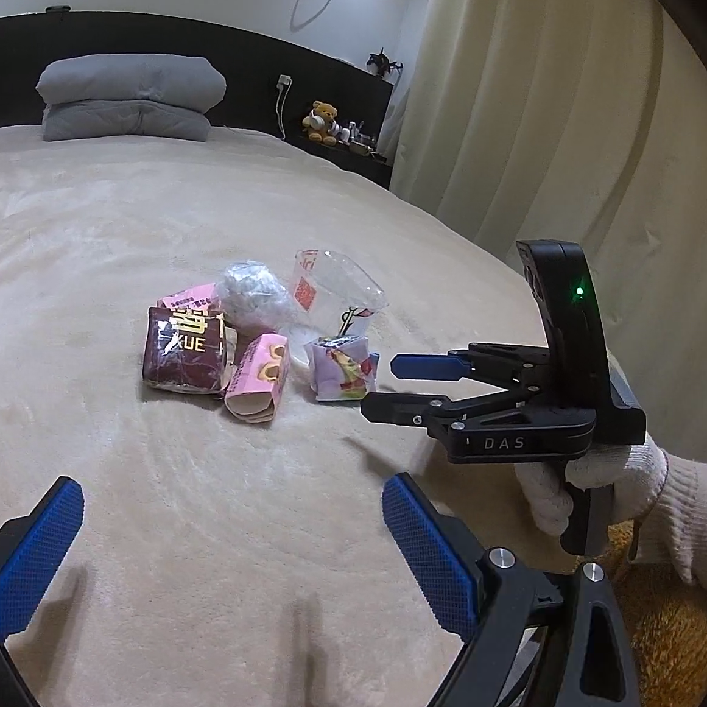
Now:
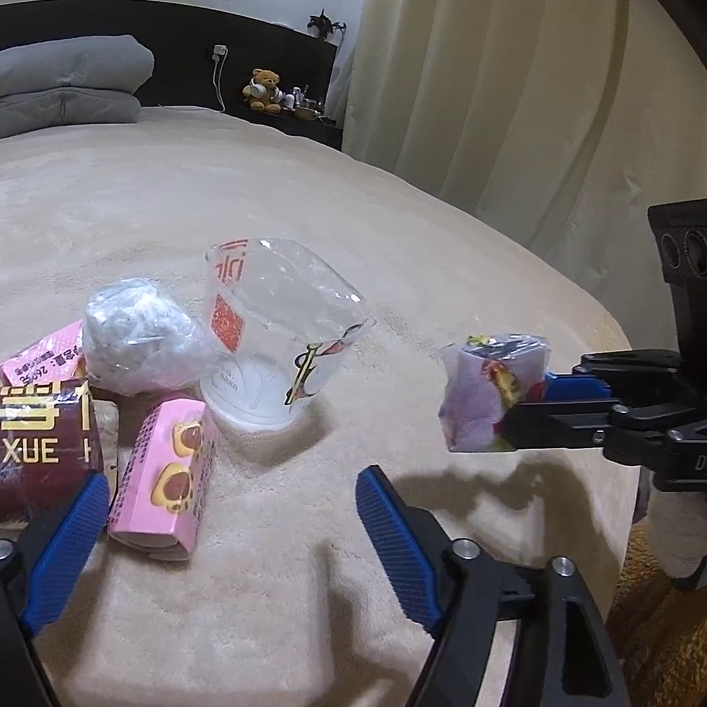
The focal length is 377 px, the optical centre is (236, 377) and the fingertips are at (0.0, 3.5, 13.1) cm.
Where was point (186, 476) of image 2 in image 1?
[278, 368]
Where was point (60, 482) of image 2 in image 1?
[204, 364]
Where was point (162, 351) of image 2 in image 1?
[269, 302]
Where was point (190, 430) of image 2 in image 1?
[280, 348]
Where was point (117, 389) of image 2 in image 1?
[237, 323]
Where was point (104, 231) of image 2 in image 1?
[205, 233]
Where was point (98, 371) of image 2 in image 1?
[227, 311]
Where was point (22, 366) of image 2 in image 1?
[175, 302]
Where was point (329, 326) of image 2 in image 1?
[361, 300]
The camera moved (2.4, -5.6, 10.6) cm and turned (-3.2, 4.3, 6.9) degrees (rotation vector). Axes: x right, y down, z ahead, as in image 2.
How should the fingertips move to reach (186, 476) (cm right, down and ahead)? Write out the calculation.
Same point in image 1: (278, 368)
Lens distortion: small
Without the rotation = (278, 368) rotated by (3.2, -4.3, -6.9) degrees = (247, 344)
Parallax in y = 344 − 476 = -132 px
Pixels from centre = 344 − 377 = -33 px
Depth = (focal length × move down − pixels from centre × move ahead) / parallax = (377 × (-5.6) − (-33) × 10.6) / (-132) = (-2111.2 − (-349.8)) / (-132) = -1761.4 / (-132) = 13.3 cm
Right of the camera = (x − centre x) × depth / focal length = (186 − 236) × 13.3 / 377 = -1.8 cm
Down from the camera = (y − centre y) × depth / focal length = (476 − 377) × 13.3 / 377 = 3.5 cm
Offset = (right, down, depth) − fingertips = (-1.8, 3.5, 13.3) − (0.0, 3.5, 13.1) = (-1.8, 0.0, 0.2) cm
If I closed now, would that point be between the fingertips? yes
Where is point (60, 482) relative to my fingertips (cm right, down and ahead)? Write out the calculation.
Same point in image 1: (204, 364)
Lens distortion: too large to triangulate
Depth ≈ 12.0 cm
Right of the camera ≈ -6.3 cm
Down from the camera ≈ 3.8 cm
Offset = (right, down, depth) − fingertips = (-6.3, 3.8, 12.0) − (0.0, 3.5, 13.1) = (-6.3, 0.3, -1.1) cm
If I closed now, would that point be between the fingertips? no
